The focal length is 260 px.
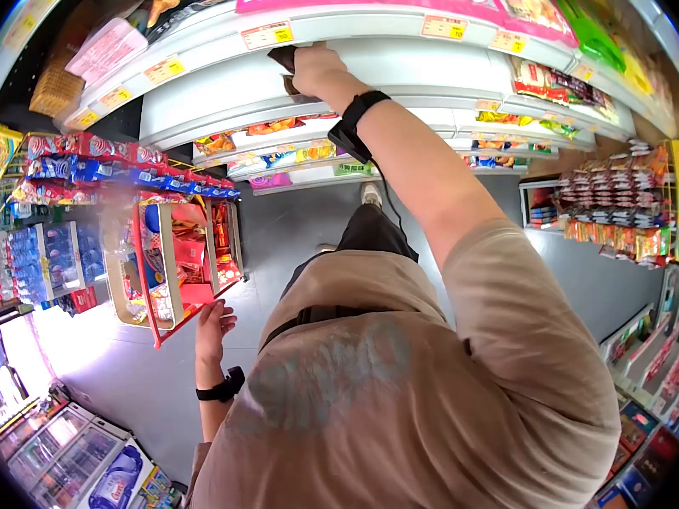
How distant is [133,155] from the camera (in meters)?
0.349

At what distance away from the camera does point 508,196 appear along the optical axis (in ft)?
4.790

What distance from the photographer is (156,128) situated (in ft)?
1.269

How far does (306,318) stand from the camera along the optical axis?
0.344m

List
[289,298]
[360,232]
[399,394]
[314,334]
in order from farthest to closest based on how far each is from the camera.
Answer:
[360,232] > [289,298] > [314,334] > [399,394]

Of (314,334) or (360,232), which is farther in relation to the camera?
(360,232)

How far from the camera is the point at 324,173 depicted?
118.6 cm

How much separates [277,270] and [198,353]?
3.331ft

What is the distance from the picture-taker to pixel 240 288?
1.411 m

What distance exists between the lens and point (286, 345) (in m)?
0.306

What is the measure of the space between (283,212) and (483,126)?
1037 mm

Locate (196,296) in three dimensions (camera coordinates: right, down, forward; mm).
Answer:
(-550, 166, 888)

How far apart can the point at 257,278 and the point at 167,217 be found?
31.80 inches

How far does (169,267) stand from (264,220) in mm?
750

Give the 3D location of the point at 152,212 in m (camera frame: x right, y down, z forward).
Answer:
(-0.547, -0.115, 0.614)

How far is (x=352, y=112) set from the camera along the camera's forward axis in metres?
0.267

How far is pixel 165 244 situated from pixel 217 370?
416mm

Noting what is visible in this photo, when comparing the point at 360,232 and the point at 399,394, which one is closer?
the point at 399,394

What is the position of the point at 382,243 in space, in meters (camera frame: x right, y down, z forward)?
(0.093, -0.023, 0.564)

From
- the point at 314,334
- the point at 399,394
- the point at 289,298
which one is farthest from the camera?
the point at 289,298

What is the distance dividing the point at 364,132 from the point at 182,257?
86.5 cm

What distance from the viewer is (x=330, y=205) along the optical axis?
54.08 inches
